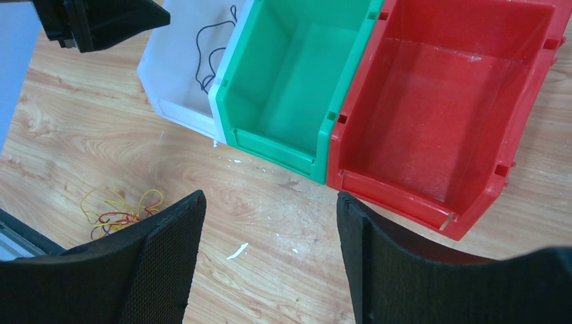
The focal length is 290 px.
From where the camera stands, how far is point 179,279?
11.1 centimetres

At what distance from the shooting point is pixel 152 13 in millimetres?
260

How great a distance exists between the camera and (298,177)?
1.061ft

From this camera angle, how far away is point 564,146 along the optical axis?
239 mm

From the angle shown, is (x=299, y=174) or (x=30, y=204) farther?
(x=30, y=204)

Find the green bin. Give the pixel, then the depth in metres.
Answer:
(290, 80), 0.340 metres

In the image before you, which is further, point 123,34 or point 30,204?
point 30,204

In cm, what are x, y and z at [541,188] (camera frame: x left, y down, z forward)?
(-21.7, 2.4, 24.1)

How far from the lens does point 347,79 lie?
237 mm

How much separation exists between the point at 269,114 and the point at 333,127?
0.13 meters

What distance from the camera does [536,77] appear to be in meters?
0.19

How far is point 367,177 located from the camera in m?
0.25

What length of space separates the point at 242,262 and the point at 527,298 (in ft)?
1.06

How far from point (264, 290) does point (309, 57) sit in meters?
0.27

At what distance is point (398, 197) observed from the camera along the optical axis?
244mm

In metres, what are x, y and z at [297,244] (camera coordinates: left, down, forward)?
(-0.015, 0.091, 0.313)

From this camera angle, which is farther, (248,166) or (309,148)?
(248,166)

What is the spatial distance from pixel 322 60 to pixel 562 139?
9.05 inches
